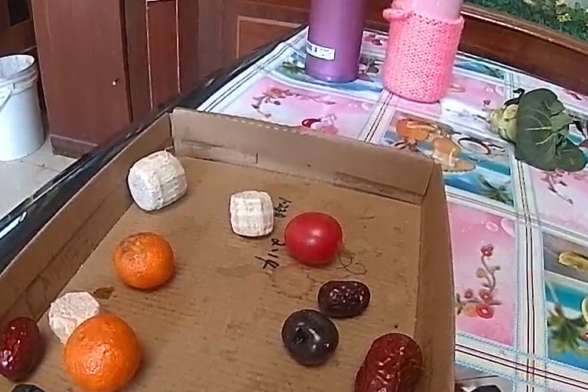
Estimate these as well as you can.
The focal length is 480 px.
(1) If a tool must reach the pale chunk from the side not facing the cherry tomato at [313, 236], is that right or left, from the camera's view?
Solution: left
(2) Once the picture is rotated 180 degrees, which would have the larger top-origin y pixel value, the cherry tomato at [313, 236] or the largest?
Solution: the cherry tomato
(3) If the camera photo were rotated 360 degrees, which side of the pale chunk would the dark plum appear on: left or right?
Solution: right
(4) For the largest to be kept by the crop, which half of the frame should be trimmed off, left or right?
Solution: left
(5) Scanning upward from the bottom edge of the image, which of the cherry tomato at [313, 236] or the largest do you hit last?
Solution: the cherry tomato
